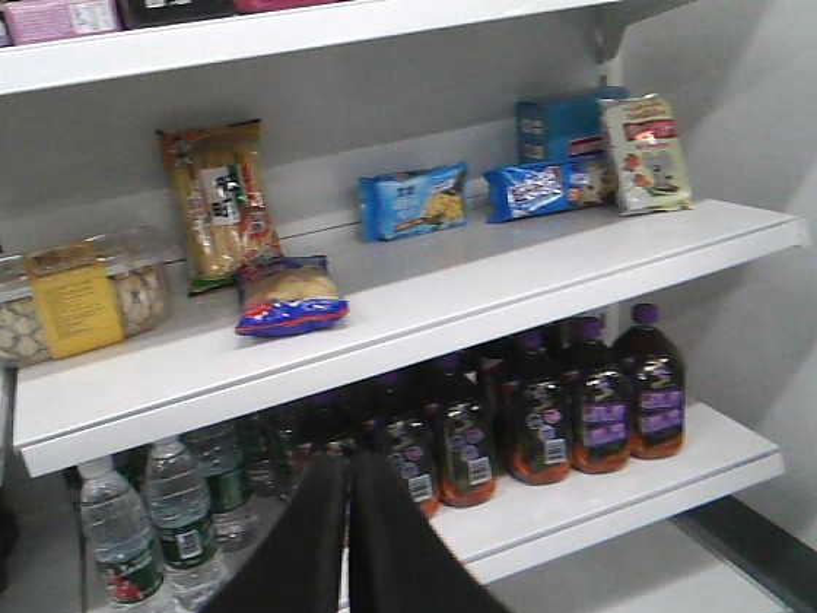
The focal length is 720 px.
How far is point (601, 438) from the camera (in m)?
0.928
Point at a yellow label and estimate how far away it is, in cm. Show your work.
Location: (73, 292)
Opposite edges: (60, 249), (88, 349)
Size in the image = √((88 − 60)² + (349 − 249)²) = 104 px
Real size ≈ 11.6 cm
Depth = focal length × real size ÷ size in the image = 720 × 11.6 ÷ 104 = 80.3 cm
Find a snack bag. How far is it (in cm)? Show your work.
Location: (212, 164)
Opposite edges: (181, 213), (263, 199)
Size in the image = √((263 − 181)² + (213 − 199)²) = 83 px
Real size ≈ 10.3 cm
Depth = focal length × real size ÷ size in the image = 720 × 10.3 ÷ 83 = 89.3 cm
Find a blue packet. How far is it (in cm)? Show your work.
Location: (416, 203)
Opposite edges: (362, 211), (463, 195)
Size in the image = √((463 − 362)² + (211 − 195)²) = 102 px
Real size ≈ 14.4 cm
Depth = focal length × real size ÷ size in the image = 720 × 14.4 ÷ 102 = 101.6 cm
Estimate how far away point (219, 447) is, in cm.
85.9
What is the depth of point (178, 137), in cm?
89.2
